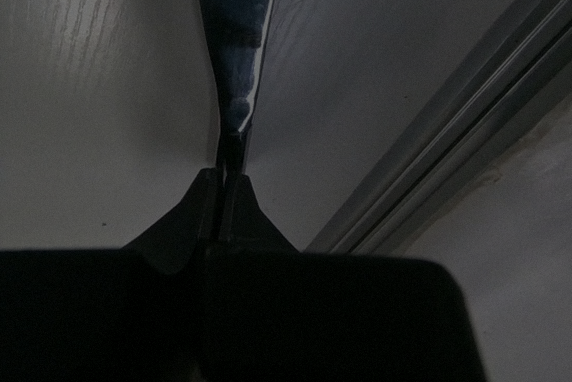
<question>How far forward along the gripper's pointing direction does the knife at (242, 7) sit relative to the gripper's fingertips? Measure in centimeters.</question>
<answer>Approximately 1.4cm.</answer>
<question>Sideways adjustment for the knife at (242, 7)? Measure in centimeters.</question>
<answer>About 0.7cm to the right.</answer>
